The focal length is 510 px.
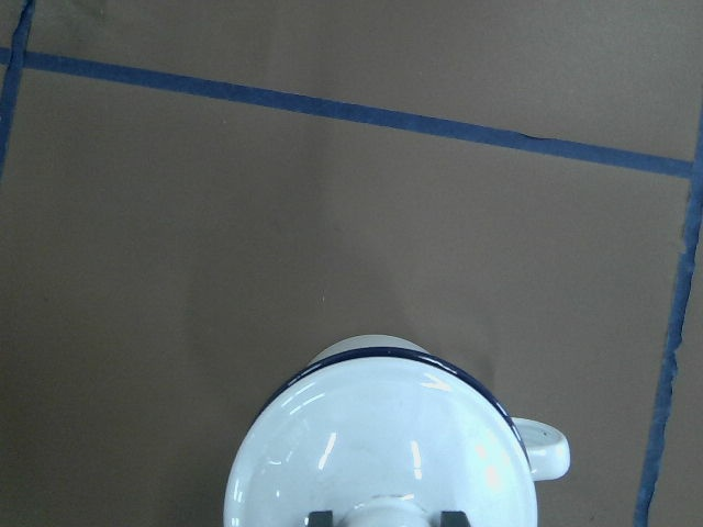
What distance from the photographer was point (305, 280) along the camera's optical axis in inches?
11.38

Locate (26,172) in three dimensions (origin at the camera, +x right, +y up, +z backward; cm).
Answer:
(-18.6, 5.4, -29.2)

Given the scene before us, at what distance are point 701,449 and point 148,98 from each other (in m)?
0.371

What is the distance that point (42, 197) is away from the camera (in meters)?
0.292

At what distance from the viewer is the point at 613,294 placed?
28.7 cm

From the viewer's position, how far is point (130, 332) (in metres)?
0.290

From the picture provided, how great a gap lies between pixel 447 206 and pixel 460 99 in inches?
2.42

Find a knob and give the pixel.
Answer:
(387,514)

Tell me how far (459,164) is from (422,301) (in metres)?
0.080

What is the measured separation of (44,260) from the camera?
0.291 m

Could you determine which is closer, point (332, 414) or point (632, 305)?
point (332, 414)

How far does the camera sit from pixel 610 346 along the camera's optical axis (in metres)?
0.287

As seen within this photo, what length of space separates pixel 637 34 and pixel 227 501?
1.035 feet

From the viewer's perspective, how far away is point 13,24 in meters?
0.293

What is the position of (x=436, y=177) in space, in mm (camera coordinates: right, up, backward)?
(48, 50, -289)

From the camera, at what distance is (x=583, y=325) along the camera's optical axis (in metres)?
0.287

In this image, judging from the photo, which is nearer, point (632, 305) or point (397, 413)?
point (397, 413)

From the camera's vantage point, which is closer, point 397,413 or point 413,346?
point 397,413
